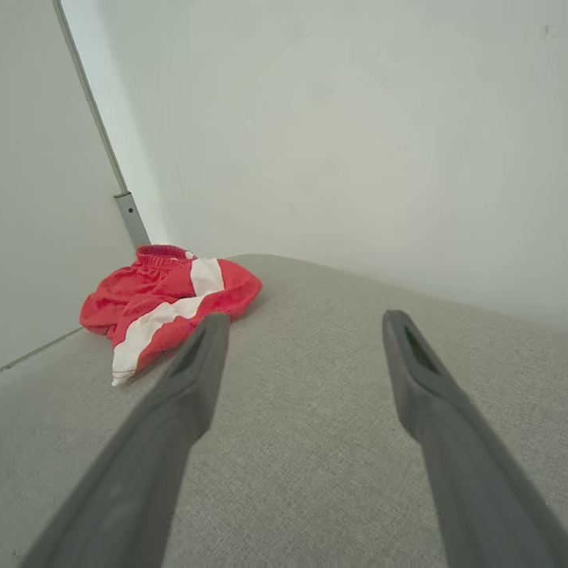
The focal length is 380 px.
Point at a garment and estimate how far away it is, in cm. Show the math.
Position in the image: (161, 304)
Opposite edges: (97, 334), (227, 260)
Size in the image = √((227 − 97)² + (334 − 260)²) = 150 px
Physical size ≈ 17.1 cm
Depth = focal length × physical size / size in the image = 380 × 17.1 / 150 = 43.3 cm
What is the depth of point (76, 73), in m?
0.872
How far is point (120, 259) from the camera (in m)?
1.061
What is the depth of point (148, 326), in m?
0.387
